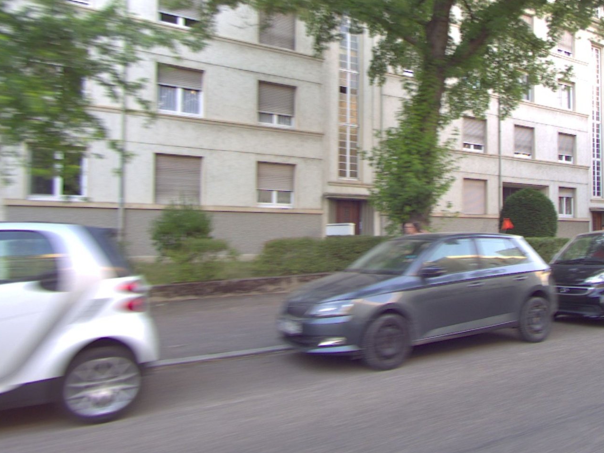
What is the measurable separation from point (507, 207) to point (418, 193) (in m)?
7.68

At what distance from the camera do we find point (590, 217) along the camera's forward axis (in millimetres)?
27060

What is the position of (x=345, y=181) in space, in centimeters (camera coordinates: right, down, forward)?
(188, -184, 1965)

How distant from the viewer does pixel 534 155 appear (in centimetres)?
2409

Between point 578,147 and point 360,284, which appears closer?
point 360,284

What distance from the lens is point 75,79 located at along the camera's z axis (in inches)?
366

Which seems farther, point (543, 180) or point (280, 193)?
point (543, 180)

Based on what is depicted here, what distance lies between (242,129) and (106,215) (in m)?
5.44

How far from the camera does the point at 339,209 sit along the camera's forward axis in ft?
66.2

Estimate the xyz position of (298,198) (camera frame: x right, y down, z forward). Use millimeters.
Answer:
(-116, -1060, 18726)

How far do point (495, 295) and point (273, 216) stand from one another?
13.1 metres

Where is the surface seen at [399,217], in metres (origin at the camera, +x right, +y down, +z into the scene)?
(2.38, -0.20, 11.14)

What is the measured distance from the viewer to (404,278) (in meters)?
5.19

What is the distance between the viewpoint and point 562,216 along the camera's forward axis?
2502 centimetres

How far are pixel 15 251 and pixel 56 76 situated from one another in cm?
522

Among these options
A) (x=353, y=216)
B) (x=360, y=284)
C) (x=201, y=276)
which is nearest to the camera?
(x=360, y=284)

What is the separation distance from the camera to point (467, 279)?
5.41 meters

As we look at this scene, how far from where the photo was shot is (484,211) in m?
22.6

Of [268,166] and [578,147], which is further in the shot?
[578,147]

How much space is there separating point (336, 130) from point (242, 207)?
5240 mm

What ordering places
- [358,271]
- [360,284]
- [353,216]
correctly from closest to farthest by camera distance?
1. [360,284]
2. [358,271]
3. [353,216]

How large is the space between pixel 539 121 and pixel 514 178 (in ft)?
12.2

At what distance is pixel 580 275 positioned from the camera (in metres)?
7.15
